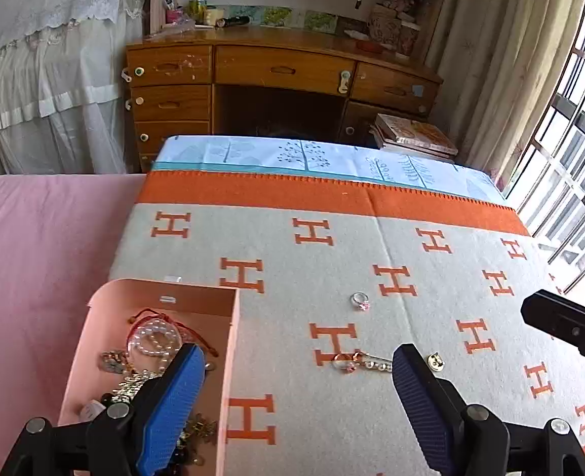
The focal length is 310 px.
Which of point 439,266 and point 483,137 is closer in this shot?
point 439,266

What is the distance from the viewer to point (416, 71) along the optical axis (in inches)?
38.40

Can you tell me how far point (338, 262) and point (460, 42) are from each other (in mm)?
1106

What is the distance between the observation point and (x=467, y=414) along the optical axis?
6.5cm

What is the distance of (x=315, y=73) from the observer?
100.1 cm

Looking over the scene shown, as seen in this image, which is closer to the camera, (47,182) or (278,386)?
(278,386)

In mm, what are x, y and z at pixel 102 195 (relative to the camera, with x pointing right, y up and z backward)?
(-397, 97, -563)

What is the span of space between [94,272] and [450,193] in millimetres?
628

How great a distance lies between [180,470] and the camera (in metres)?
0.18

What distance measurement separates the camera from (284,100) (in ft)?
3.90

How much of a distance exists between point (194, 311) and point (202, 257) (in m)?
0.07

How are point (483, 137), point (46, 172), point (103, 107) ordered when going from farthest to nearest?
point (46, 172), point (103, 107), point (483, 137)

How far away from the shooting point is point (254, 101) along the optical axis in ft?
3.97

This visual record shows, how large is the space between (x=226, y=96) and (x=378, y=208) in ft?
3.24

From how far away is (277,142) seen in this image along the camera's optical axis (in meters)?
0.53

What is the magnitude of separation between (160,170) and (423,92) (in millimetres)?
1018

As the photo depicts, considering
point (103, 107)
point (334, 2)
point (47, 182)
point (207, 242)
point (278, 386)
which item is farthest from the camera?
point (334, 2)

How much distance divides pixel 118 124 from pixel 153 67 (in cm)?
32.2

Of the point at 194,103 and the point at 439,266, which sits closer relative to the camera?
the point at 439,266

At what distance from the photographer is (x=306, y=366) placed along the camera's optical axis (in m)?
0.26

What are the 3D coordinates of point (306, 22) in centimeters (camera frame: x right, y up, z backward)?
(6.7, 107.7, -127.8)

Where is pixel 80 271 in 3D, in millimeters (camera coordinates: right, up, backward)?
(-360, -49, -439)

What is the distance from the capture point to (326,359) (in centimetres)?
27.0
